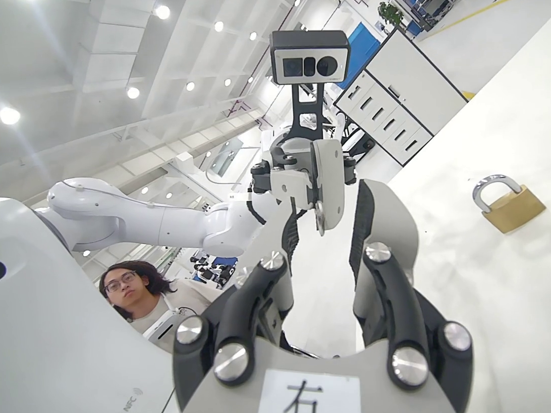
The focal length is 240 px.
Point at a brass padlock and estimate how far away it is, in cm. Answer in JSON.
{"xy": [518, 206], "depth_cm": 22.0}
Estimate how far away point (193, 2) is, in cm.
348.4
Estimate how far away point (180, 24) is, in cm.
356.7
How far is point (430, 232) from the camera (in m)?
0.347
